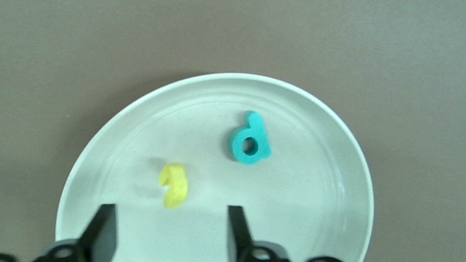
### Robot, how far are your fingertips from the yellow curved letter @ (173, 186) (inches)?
2.0

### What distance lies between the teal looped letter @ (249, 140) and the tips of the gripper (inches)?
3.1

